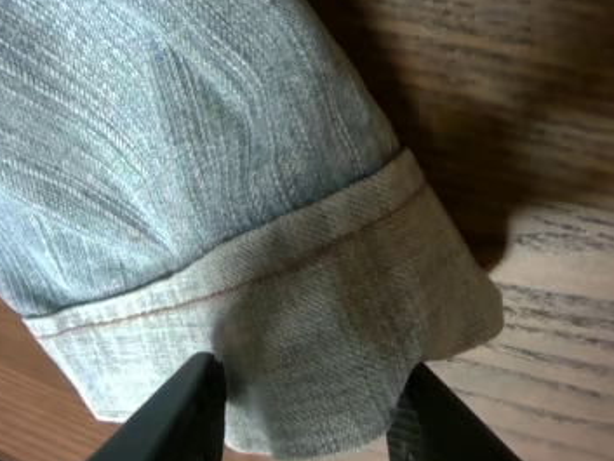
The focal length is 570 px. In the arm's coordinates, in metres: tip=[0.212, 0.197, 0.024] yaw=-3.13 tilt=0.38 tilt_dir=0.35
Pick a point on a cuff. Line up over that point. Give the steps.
Cuff: pixel (345, 294)
Spot straight below the gripper: (305, 377)
Gap right in the image ≈ 0.004 m
Gap up in the image ≈ 0.013 m
Image right, in the arm's axes = (cos(yaw), sin(yaw)) = (cos(-3.13), sin(-3.13)) = (-1.000, -0.012)
Image up, in the arm's axes = (-sin(yaw), cos(yaw)) = (0.012, -1.000)
Move = gap right · image right + gap up · image up = 0.004 · (-1.000, -0.012) + 0.013 · (0.012, -1.000) = (-0.004, -0.013) m
Target = tip + move = (0.212, 0.197) + (-0.004, -0.013) = (0.208, 0.184) m
Distance to move = √((-0.004)² + (-0.013)²) = 0.014 m
Lined up before the move (within 0.02 m)? 0.014 < 0.02, so yes
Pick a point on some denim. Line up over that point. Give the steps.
Denim: pixel (39, 33)
Spot straight below the gripper: (305, 377)
Gap right in the image ≈ -0.060 m
Gap up in the image ≈ 0.048 m
Image right, in the arm's axes = (cos(yaw), sin(yaw)) = (cos(-3.13), sin(-3.13)) = (-1.000, -0.012)
Image up, in the arm's axes = (-sin(yaw), cos(yaw)) = (0.012, -1.000)
Move = gap right · image right + gap up · image up = -0.060 · (-1.000, -0.012) + 0.048 · (0.012, -1.000) = (0.061, -0.047) m
Target = tip + move = (0.212, 0.197) + (0.061, -0.047) = (0.273, 0.150) m
Distance to move = √(0.061² + (-0.047)²) = 0.077 m
Lined up before the move (within 0.02 m)? 0.077 ≥ 0.02, so no
